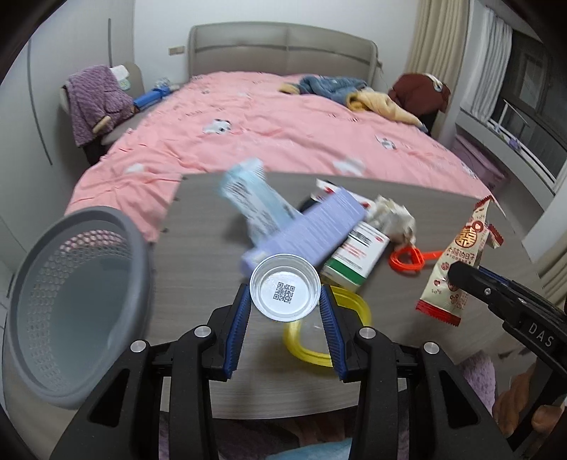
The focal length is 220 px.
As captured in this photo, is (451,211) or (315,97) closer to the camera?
(451,211)

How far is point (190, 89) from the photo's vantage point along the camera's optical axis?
3.713 ft

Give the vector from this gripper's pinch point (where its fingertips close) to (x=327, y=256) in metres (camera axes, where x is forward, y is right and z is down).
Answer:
(0.074, 0.040, -0.021)

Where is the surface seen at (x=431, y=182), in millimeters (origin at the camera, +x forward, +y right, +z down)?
(523, 434, -177)

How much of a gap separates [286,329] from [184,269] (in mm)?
118

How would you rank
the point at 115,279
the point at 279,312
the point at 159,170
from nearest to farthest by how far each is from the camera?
the point at 279,312 → the point at 115,279 → the point at 159,170

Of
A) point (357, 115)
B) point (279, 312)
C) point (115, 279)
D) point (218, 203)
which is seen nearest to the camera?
point (279, 312)

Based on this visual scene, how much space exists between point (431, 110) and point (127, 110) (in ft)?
7.183

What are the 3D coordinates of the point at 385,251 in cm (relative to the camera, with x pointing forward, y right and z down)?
(24.6, 12.3, 1.2)

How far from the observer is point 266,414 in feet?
0.428

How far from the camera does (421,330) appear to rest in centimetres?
18.4

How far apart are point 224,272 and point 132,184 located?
0.405m

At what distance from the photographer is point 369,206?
269mm

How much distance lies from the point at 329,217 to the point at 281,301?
0.124m

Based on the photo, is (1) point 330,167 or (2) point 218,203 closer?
(2) point 218,203

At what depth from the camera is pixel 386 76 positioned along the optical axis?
1791 mm

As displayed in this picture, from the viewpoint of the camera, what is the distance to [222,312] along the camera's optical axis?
9.3 centimetres

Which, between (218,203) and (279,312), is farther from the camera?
(218,203)

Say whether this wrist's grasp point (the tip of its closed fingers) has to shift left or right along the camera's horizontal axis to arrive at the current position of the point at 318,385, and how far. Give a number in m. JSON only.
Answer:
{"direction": "right", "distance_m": 0.028}

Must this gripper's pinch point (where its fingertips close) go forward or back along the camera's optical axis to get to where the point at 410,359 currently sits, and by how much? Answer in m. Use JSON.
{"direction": "back", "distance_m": 0.066}

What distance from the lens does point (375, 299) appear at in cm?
20.5

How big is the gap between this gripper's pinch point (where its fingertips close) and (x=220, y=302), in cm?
8.6

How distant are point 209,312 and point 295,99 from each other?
1039 mm

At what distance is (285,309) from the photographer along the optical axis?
12.0cm

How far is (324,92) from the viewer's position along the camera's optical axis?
0.976m

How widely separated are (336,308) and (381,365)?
0.039 meters

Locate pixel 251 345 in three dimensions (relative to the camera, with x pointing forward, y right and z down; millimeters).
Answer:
(168, -28, 87)
